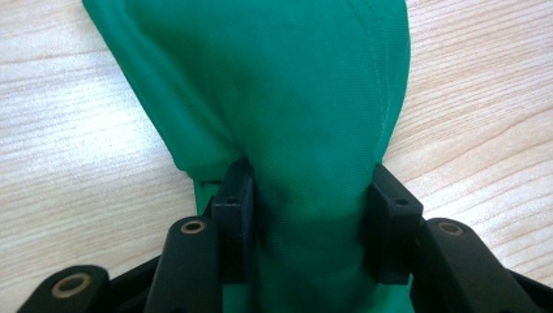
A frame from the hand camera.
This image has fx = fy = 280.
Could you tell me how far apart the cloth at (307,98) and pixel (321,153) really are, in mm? 16
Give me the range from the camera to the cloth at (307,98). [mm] 79
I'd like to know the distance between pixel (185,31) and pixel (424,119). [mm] 112
